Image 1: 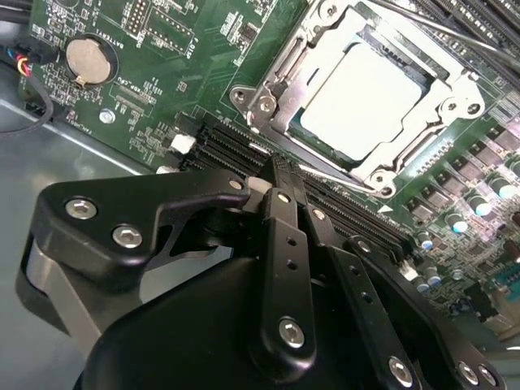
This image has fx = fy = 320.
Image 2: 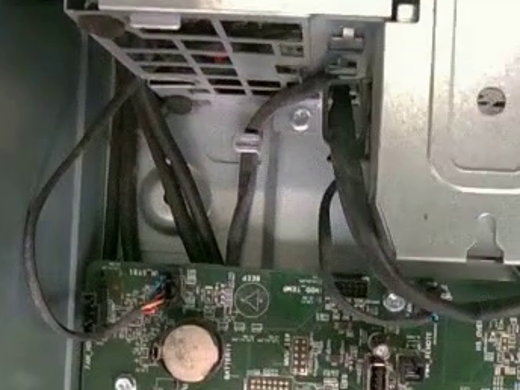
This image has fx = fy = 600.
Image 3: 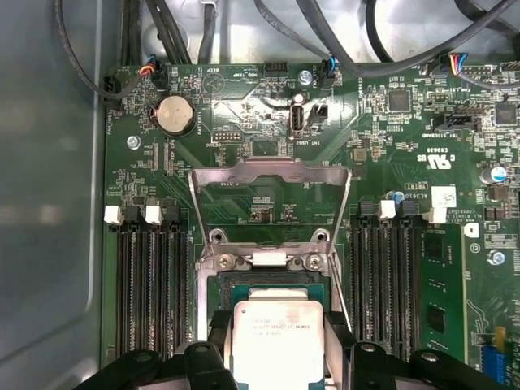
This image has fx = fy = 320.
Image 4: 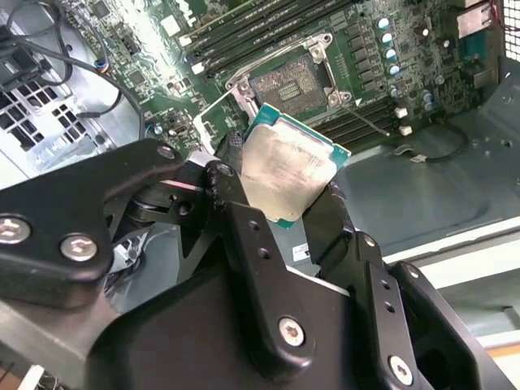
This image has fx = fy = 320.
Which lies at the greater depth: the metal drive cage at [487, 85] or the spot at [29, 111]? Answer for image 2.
spot at [29, 111]
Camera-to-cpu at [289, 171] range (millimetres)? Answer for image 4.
143
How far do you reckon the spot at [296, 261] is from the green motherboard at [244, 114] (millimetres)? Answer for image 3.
84
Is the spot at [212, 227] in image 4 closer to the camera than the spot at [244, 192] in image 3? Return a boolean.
true
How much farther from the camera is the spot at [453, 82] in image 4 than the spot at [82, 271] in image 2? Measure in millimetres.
75
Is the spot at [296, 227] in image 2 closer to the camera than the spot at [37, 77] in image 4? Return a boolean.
true
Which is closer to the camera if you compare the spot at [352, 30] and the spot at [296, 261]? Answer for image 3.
spot at [296, 261]
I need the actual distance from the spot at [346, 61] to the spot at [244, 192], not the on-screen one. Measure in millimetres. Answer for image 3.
82
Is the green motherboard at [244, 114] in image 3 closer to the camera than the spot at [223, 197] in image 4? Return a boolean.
false
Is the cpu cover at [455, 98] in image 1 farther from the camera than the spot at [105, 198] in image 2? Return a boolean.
false
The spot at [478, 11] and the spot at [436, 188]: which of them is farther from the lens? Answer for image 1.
spot at [436, 188]
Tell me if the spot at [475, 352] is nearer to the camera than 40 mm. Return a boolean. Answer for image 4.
false
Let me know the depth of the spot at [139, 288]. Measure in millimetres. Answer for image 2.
217
